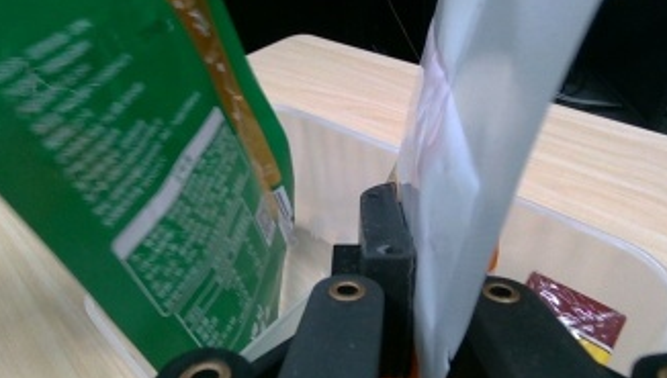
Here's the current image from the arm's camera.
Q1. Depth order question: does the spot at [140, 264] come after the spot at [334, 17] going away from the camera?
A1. no

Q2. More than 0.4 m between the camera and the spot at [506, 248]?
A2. no

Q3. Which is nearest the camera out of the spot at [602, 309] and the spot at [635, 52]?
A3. spot at [602, 309]

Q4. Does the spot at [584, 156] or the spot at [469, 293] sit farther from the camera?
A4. spot at [584, 156]

